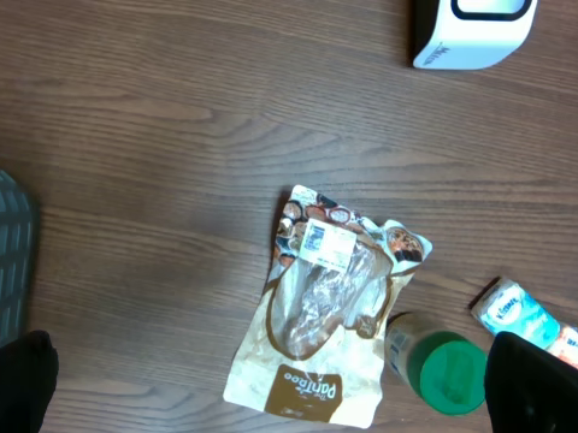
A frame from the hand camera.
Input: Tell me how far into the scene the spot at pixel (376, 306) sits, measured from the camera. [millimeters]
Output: About 400 mm from the camera.
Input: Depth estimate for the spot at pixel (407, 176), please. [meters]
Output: The depth is 0.418 m.
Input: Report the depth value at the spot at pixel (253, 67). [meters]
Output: It's about 0.388 m away.
